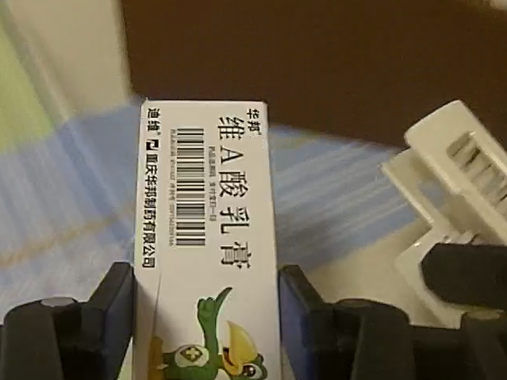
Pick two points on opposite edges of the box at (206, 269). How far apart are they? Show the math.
True size ≈ 3.6 cm
Edges: (135, 269), (275, 269)
Size in the image = 275 − 135 = 140 px
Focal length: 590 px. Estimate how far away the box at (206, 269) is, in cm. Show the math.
Depth = focal length × true size / size in the image = 590 × 3.6 / 140 = 15.2 cm
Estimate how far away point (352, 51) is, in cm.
28.5
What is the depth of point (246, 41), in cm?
29.9
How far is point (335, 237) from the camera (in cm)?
30.2
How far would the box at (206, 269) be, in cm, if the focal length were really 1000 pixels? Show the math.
Depth = focal length × true size / size in the image = 1000 × 3.6 / 140 = 25.7 cm
